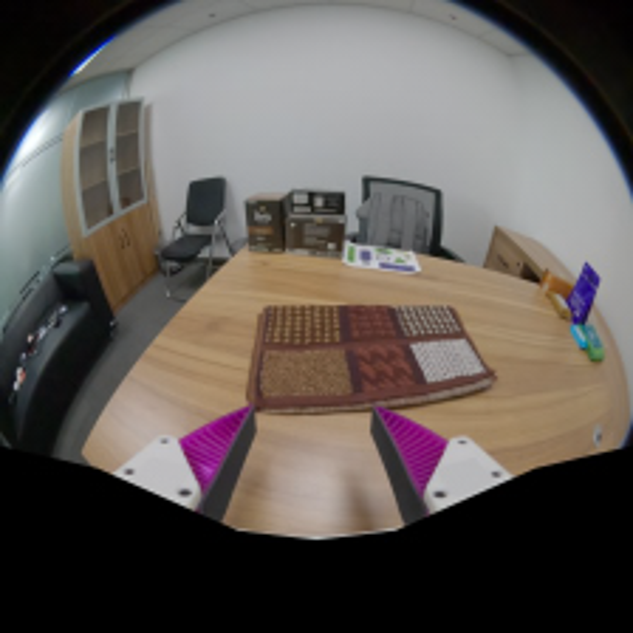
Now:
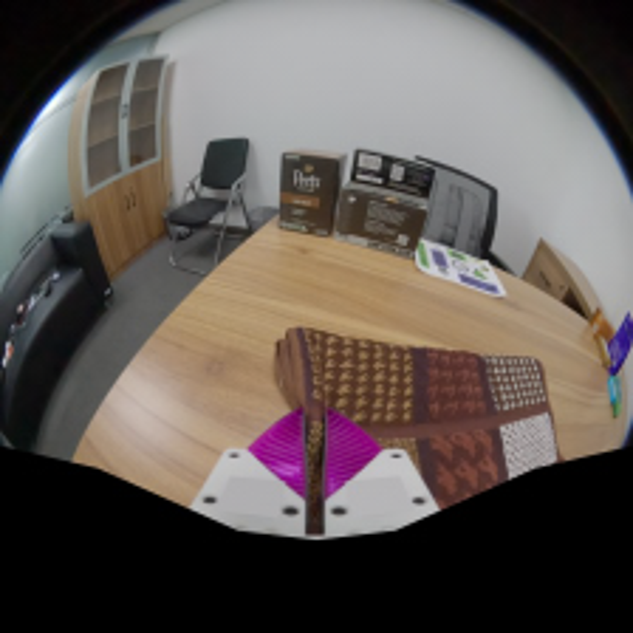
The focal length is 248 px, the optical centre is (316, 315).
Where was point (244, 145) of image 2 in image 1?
[221, 184]
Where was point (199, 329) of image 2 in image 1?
[202, 310]
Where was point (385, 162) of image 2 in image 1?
[311, 196]
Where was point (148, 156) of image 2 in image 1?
[136, 199]
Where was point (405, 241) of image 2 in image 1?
[333, 247]
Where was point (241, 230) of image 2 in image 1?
[225, 259]
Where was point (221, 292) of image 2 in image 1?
[214, 291]
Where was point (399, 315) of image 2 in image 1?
[323, 291]
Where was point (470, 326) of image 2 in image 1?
[379, 293]
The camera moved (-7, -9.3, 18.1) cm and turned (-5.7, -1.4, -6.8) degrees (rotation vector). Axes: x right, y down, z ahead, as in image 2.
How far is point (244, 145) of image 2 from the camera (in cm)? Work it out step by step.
Same point in image 1: (221, 184)
Lens distortion: too large to triangulate
Depth by eye ≈ 129.2 cm
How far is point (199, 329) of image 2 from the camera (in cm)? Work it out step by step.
Same point in image 1: (202, 310)
Lens distortion: too large to triangulate
Depth by eye ≈ 25.3 cm
